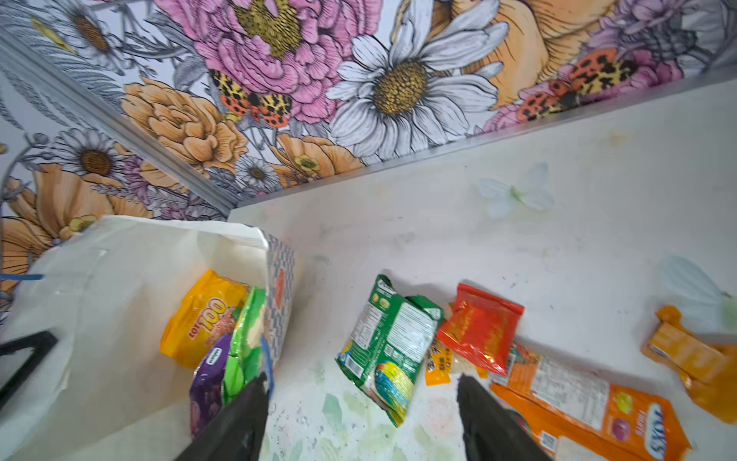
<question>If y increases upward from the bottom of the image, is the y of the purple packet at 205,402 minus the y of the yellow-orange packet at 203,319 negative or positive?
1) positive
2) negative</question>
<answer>2)</answer>
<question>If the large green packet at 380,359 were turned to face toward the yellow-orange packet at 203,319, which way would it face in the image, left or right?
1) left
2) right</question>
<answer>1)</answer>
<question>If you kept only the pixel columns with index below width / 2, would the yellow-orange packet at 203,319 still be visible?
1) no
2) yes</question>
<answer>2)</answer>
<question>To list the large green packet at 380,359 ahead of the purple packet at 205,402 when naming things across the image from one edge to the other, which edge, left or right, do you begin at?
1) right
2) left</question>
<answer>1)</answer>
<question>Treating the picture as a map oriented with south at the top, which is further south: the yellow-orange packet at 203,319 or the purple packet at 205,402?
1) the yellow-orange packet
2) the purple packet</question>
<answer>1)</answer>
